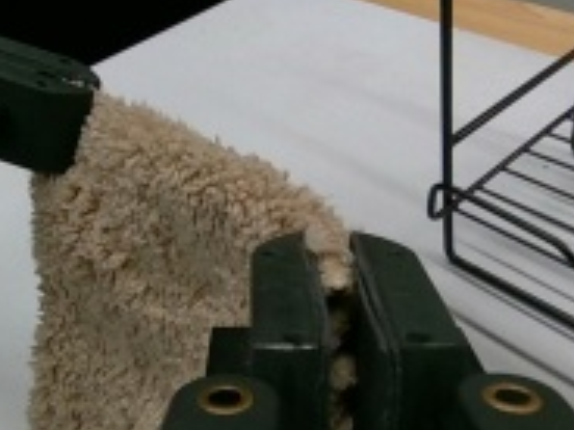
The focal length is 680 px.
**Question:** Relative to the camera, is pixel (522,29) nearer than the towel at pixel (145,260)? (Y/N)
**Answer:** N

